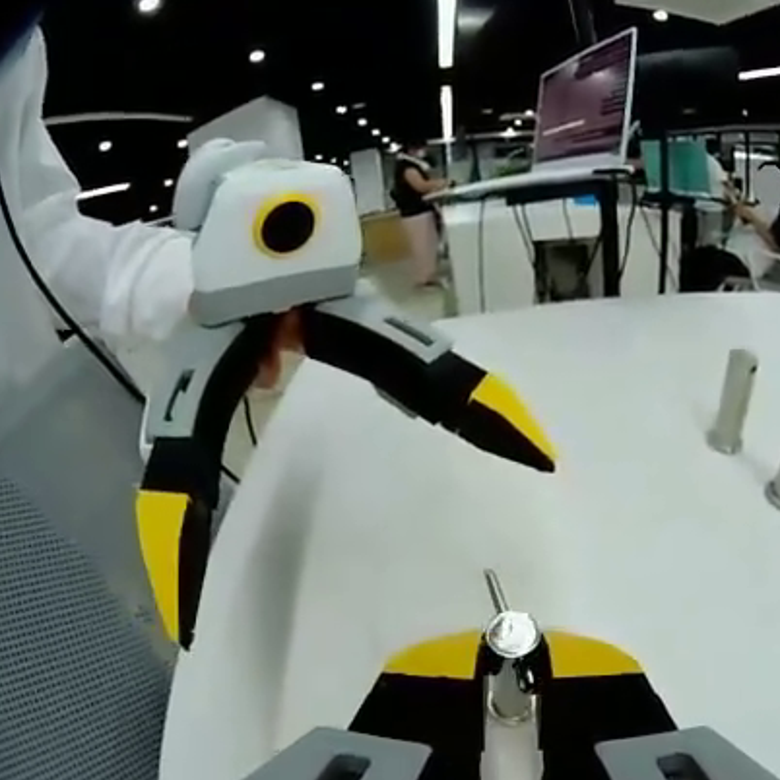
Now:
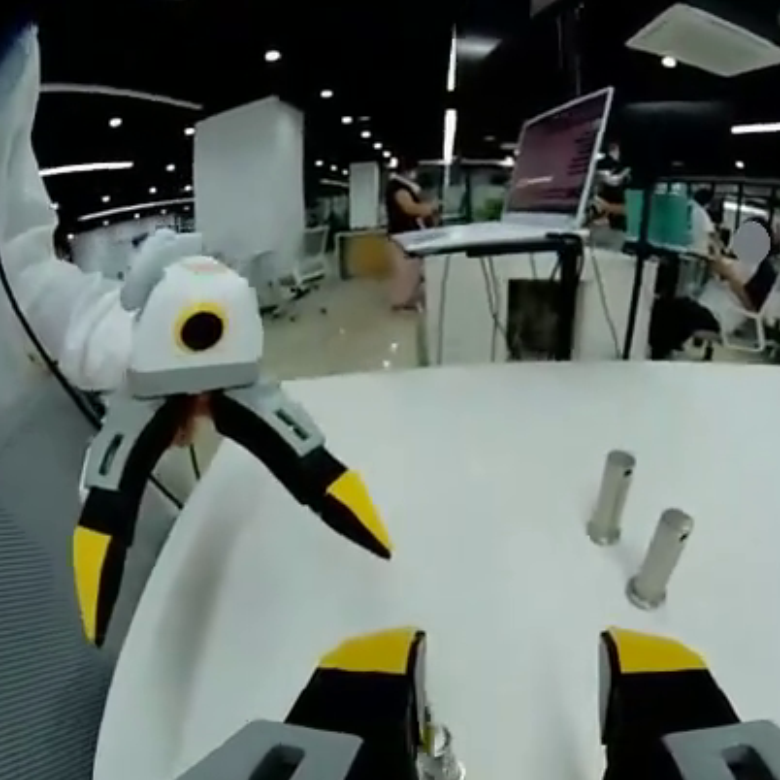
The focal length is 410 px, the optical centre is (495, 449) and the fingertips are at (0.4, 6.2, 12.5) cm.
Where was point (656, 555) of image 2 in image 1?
out of view
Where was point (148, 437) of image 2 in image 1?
[224, 372]
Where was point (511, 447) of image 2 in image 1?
[604, 371]
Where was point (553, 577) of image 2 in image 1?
[690, 488]
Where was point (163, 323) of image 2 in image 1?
[237, 223]
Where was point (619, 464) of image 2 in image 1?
[744, 362]
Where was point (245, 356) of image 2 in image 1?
[343, 257]
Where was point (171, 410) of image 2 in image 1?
[251, 337]
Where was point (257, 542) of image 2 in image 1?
[343, 496]
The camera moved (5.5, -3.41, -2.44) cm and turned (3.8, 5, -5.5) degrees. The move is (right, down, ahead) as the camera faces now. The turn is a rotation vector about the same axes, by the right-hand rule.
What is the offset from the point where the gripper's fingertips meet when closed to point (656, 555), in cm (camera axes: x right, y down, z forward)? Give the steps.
Match in image 1: out of view, so can't triangulate
Depth ~ 21.1 cm
Right of the camera ~ 9.0 cm
Down from the camera ~ 5.9 cm
Offset = (right, down, depth) - fingertips = (9.0, 5.9, 21.1) - (0.4, 6.2, 12.5) = (8.6, -0.3, 8.6) cm
Between the fingers? no
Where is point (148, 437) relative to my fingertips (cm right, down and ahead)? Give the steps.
Match in image 1: (224, 372)
Lens distortion: too large to triangulate
Depth ~ 15.0 cm
Right of the camera ~ -17.4 cm
Down from the camera ~ -0.6 cm
Offset = (right, down, depth) - fingertips = (-17.4, -0.6, 15.0) - (0.4, 6.2, 12.5) = (-17.8, -6.8, 2.5) cm
Between the fingers? no
